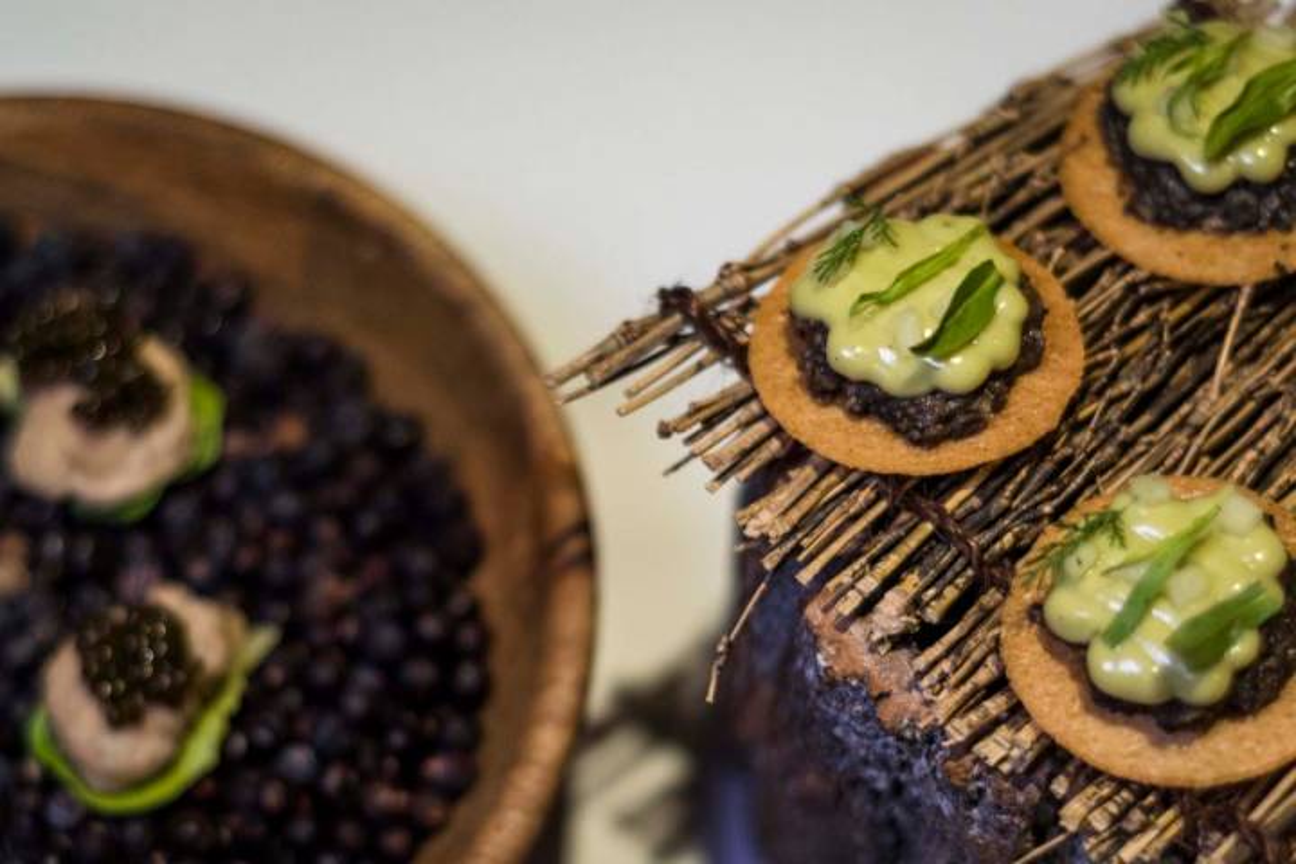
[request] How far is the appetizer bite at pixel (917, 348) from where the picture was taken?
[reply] Around 38 cm.
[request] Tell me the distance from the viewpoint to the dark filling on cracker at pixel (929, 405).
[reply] 38 cm from the camera.
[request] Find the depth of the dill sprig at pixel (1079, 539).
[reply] The dill sprig at pixel (1079, 539) sits about 37 cm away.
